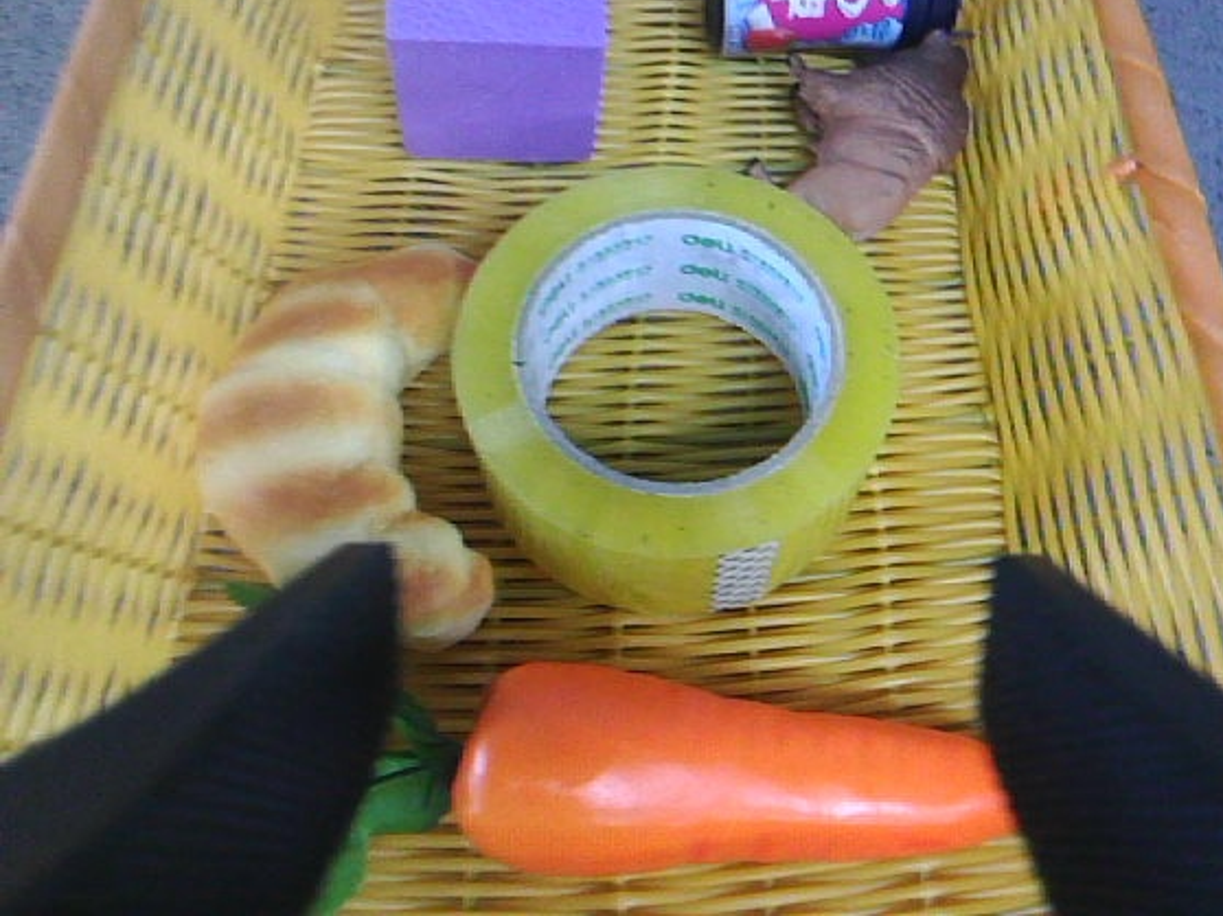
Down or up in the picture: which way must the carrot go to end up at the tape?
up

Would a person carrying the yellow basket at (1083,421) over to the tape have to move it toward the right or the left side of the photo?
left

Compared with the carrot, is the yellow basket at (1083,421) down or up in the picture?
up

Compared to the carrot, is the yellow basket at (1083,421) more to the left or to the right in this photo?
right

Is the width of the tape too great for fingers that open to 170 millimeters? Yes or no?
no

